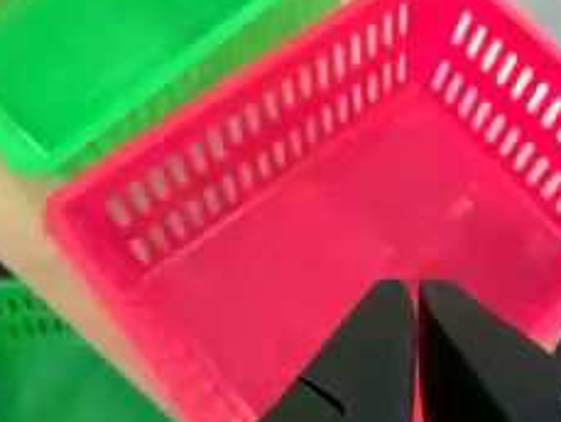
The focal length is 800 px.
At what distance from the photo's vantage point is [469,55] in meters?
0.249

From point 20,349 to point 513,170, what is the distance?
0.257m

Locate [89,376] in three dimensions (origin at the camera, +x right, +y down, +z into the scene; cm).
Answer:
(-9.0, 7.9, 39.7)

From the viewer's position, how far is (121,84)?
0.301m

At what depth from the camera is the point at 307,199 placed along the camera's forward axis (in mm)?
259

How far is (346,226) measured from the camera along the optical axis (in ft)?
0.838

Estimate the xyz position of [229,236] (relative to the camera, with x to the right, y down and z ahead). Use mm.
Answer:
(-15, 8, 254)

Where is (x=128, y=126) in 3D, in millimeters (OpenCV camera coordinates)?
(-42, -24, 233)

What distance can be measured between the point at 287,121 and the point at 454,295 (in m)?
0.149

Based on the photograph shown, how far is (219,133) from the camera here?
22.4cm

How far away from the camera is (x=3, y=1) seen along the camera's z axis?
0.306m

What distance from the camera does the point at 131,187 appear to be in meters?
0.216

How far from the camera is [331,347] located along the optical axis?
0.084 meters

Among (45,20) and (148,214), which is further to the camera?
(45,20)

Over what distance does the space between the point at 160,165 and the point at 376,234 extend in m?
0.075

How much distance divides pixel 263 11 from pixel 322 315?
9.3 centimetres

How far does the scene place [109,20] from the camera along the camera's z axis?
311mm

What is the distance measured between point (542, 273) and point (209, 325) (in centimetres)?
10.5

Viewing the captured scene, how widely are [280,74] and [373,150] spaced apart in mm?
56
